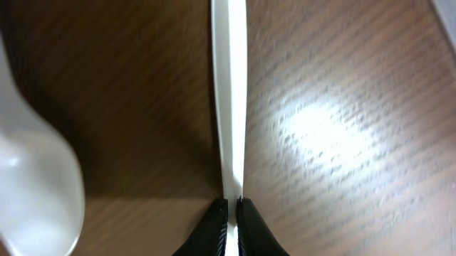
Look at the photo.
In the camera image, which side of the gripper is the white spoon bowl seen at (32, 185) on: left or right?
left

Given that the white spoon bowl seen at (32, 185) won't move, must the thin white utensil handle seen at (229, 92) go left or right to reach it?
left

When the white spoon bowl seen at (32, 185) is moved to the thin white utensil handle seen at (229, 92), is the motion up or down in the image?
up

